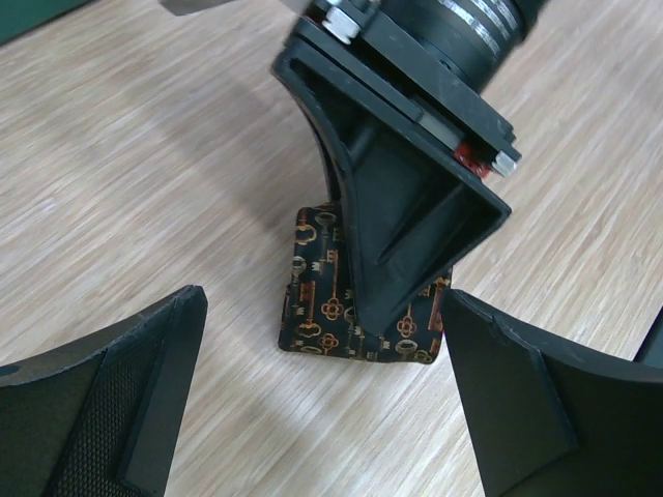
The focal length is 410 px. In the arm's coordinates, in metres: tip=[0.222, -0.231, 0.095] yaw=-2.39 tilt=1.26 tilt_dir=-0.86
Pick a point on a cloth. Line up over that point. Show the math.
Cloth: pixel (318, 325)
Going straight down, the gripper lands at: (311, 323)
Offset right in the image ≈ 0.004 m
Offset up in the image ≈ -0.001 m
Image right, in the arm's axes = (cos(yaw), sin(yaw)) = (cos(-2.39), sin(-2.39)) = (-0.731, -0.683)
Image up, in the arm's axes = (-sin(yaw), cos(yaw)) = (0.683, -0.731)
Move = offset right * image right + offset up * image up = 0.004 * (-0.731, -0.683) + (-0.001) * (0.683, -0.731) = (-0.004, -0.002) m
New position = tip + move = (0.222, -0.231) + (-0.004, -0.002) = (0.218, -0.233) m
Length of the move = sqrt((-0.004)^2 + (-0.002)^2) = 0.004 m
Already lined up (within 0.02 m)? 0.004 < 0.02, so yes
